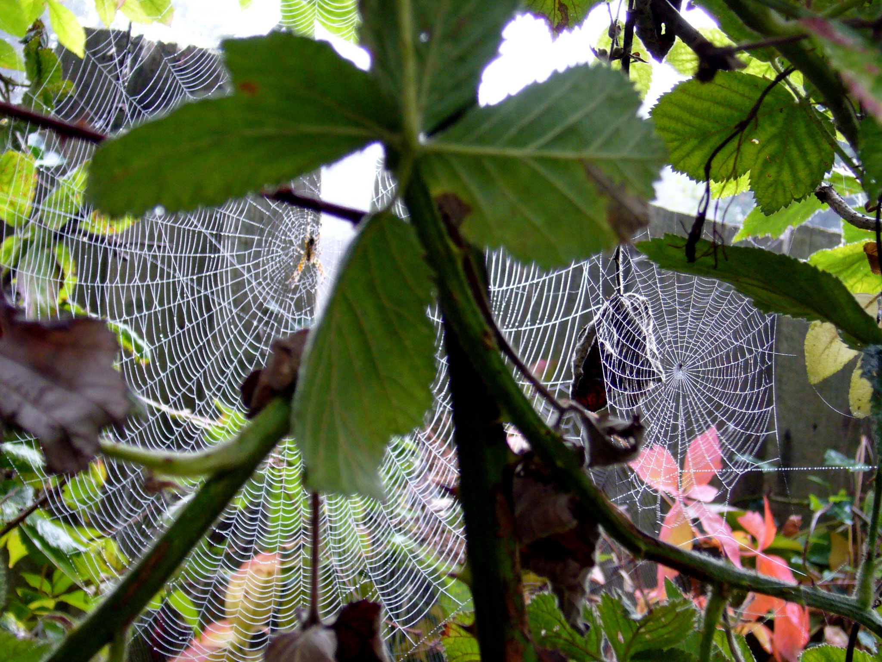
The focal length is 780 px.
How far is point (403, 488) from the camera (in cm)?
66.8
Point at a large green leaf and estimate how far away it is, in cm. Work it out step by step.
Position in the image: (243, 130)
Endpoints: (87, 193), (368, 79)
Size in the image = √((368 − 87)² + (193 − 79)²) = 303 px
True size ≈ 6.7 cm
Distance = focal length × true size / size in the image = 780 × 6.7 / 303 = 17.2 cm
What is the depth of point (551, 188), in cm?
17.9
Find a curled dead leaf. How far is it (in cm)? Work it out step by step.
Position in the image: (274, 373)
Endpoints: (246, 416), (307, 328)
Size in the image = √((307 − 246)² + (416 − 328)²) = 107 px
True size ≈ 2.7 cm
Distance = focal length × true size / size in the image = 780 × 2.7 / 107 = 19.7 cm
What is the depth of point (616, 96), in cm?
18.0
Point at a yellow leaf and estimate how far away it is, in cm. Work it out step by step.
Position in the image: (824, 351)
Endpoints: (824, 379), (825, 322)
Size in the image = √((825 − 824)² + (379 − 322)²) = 57 px
True size ≈ 3.4 cm
Distance = focal length × true size / size in the image = 780 × 3.4 / 57 = 46.5 cm
